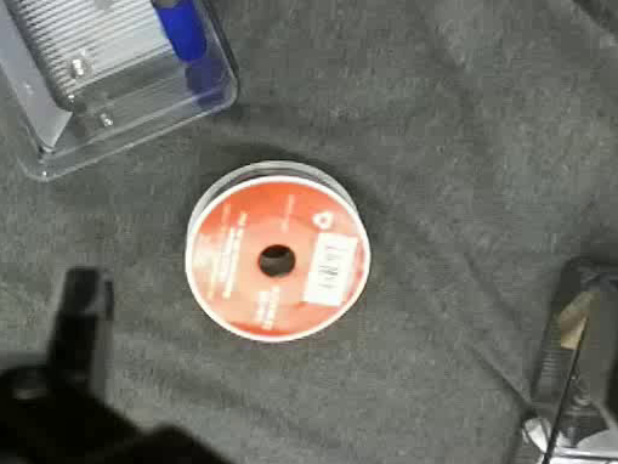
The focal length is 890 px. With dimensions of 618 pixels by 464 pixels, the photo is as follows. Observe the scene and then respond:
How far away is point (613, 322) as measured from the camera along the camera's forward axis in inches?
6.33

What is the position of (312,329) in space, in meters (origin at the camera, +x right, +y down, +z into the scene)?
(0.001, 0.056, 0.521)

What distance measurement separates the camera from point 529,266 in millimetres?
546

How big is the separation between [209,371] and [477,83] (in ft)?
0.772

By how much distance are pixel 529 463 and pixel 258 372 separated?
18.4cm

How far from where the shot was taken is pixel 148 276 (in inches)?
20.67

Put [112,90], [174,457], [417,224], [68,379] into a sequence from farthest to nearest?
[417,224]
[112,90]
[68,379]
[174,457]

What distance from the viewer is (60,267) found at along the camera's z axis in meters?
0.517

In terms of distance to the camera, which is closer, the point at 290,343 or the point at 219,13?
the point at 219,13

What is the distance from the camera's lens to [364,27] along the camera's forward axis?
47.2 centimetres

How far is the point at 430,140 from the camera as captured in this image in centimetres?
50.4

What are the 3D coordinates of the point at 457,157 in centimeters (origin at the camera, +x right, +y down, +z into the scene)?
(8.1, -4.2, 51.0)

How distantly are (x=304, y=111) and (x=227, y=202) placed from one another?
6.5cm

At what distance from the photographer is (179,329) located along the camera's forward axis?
1.779 feet

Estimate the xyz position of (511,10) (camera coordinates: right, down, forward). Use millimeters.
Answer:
(103, -115, 476)

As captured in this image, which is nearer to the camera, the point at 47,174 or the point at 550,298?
the point at 47,174

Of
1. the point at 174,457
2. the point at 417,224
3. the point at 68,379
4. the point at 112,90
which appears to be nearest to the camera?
the point at 174,457

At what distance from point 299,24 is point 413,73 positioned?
2.65 inches

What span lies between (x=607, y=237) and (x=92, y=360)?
46.4 cm

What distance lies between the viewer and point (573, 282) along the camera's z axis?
0.549m

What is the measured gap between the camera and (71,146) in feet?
1.558

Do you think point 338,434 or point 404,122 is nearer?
point 404,122

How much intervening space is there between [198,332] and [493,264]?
180 mm
